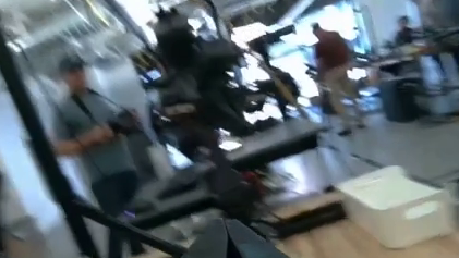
Edge to edge, the white basket at column 406, row 212 spans 183mm.
The white basket at column 406, row 212 lies at roughly 582mm from the camera.
